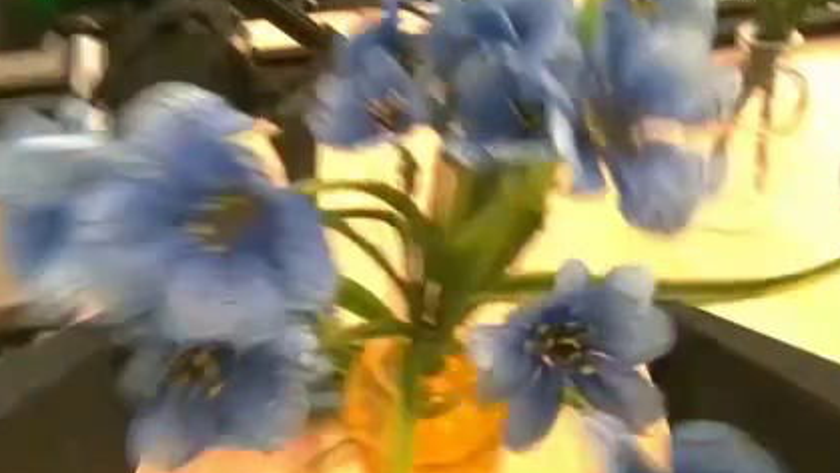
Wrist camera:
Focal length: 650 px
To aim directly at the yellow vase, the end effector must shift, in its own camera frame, down.
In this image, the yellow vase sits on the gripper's right.
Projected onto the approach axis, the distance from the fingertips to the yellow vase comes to 0.110 m.
